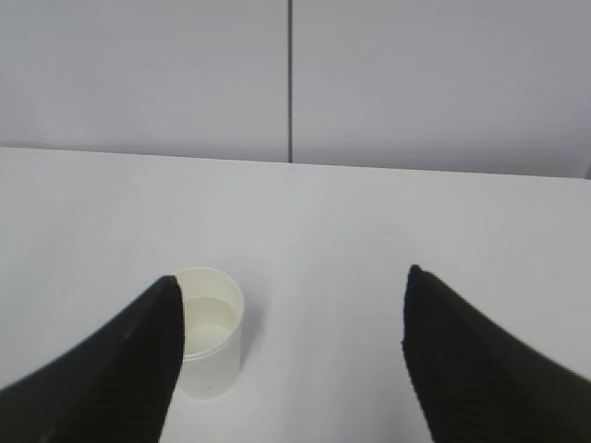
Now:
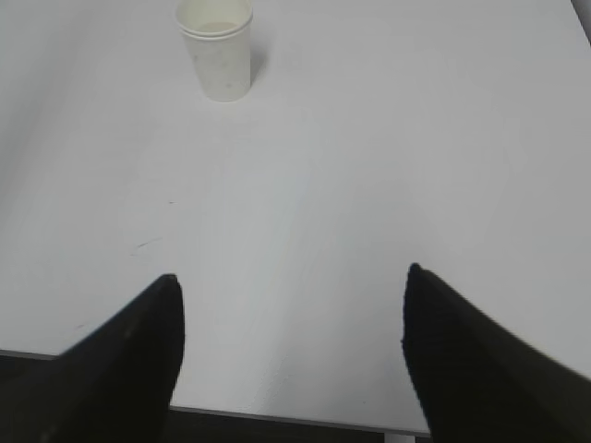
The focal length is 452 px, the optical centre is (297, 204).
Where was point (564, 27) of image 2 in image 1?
out of view
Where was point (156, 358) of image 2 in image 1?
on the gripper
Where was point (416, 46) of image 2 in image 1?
hidden
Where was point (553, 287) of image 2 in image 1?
out of view
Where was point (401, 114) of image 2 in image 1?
hidden
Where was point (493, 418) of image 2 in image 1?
on the gripper
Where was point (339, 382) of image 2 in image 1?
out of view
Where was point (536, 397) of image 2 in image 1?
on the gripper
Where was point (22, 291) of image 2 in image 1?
out of view
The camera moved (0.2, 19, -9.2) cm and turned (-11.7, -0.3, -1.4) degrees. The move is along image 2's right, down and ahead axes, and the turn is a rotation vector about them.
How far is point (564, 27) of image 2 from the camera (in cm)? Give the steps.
Same point in image 1: out of view, so can't triangulate
Depth by eye ≈ 54.3 cm
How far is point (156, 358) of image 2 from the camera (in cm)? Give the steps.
Same point in image 1: it moves with the camera, so can't triangulate
Depth by eye ≈ 9.6 cm
